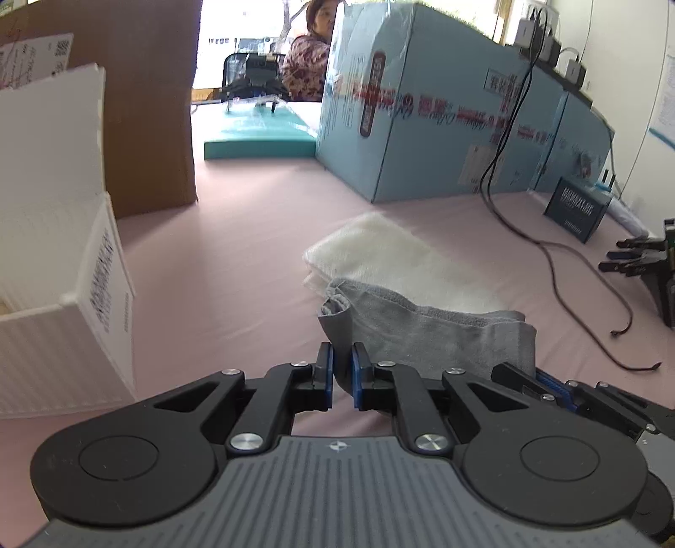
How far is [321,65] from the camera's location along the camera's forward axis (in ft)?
3.830

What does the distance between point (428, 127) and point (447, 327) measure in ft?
0.979

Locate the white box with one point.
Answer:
(62,296)

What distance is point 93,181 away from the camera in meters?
0.163

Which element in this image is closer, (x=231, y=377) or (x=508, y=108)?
(x=231, y=377)

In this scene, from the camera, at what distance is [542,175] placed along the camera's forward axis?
2.082 ft

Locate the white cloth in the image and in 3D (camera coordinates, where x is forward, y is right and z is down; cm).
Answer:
(391, 257), at (29.3, 5.0, -1.6)

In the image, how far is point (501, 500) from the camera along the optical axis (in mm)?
39

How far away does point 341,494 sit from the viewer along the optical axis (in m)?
0.046

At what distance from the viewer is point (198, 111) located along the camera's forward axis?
722 mm

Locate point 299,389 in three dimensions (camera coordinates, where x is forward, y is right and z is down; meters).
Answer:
(0.097, -0.013, 0.037)

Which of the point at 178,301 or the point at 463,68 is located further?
the point at 463,68

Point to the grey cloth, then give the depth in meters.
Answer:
(426, 332), 0.191 meters

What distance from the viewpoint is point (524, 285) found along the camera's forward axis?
331 mm

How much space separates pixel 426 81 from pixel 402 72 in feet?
0.130

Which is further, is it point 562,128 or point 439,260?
point 562,128

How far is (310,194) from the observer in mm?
409

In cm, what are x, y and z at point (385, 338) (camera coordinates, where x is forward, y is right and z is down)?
(18.5, 2.8, 3.8)

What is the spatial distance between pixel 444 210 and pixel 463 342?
0.990ft

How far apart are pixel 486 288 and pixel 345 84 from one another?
32.1cm
